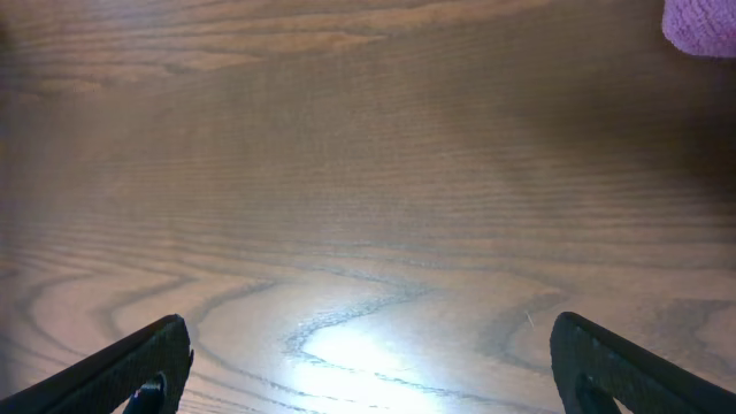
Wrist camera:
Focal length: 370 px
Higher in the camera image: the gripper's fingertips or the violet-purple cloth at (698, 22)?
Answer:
The violet-purple cloth at (698, 22)
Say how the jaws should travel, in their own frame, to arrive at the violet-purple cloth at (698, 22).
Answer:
Right: 17.4 centimetres / up: 7.8 centimetres / forward: 14.6 centimetres
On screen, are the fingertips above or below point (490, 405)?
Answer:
Above
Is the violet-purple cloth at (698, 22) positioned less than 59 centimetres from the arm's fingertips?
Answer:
Yes
